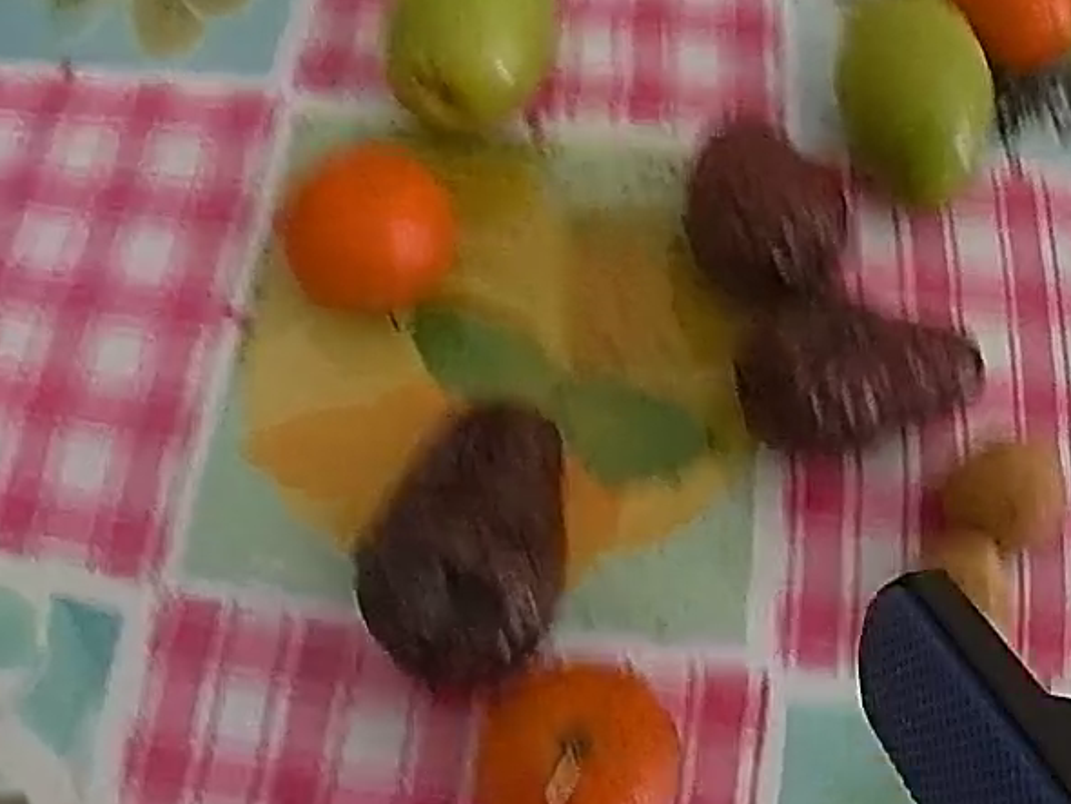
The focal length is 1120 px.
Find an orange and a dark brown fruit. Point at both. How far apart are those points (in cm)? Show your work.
Orange: at (579, 761), depth ≈ 16.8 cm
Dark brown fruit: at (461, 565), depth ≈ 18.5 cm
Difference in the image plane ≈ 3.6 cm
Depth difference = 18.5 − 16.8 = 1.7 cm
Total distance = √(difference in the image plane² + depth difference²) = √(3.6² + 1.7²) = 4.0 cm
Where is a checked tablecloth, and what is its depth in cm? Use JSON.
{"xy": [186, 343], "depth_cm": 24.5}
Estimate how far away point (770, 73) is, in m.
0.270
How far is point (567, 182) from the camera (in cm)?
25.8
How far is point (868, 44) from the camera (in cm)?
23.6
